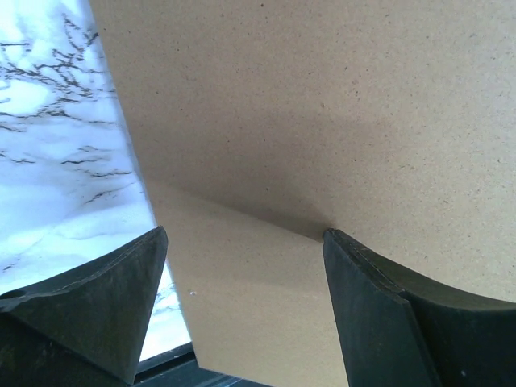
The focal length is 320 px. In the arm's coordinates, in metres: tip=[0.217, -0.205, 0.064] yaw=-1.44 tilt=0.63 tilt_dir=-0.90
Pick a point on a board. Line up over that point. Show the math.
Board: pixel (322, 121)
Where the gripper would land: (229, 218)
Gap right in the image ≈ 0.033 m
Gap up in the image ≈ 0.052 m
Image right, in the arm's axes = (cos(yaw), sin(yaw)) = (cos(-1.44), sin(-1.44)) = (0.130, -0.991)
Image up, in the arm's axes = (-sin(yaw), cos(yaw)) = (0.991, 0.130)
Move = gap right × image right + gap up × image up = 0.033 × (0.130, -0.991) + 0.052 × (0.991, 0.130) = (0.056, -0.026) m
Target = tip + move = (0.217, -0.205) + (0.056, -0.026) = (0.273, -0.231) m
Length of the move = √(0.056² + (-0.026)²) = 0.062 m
Already lined up (within 0.02 m)? 0.062 ≥ 0.02, so no
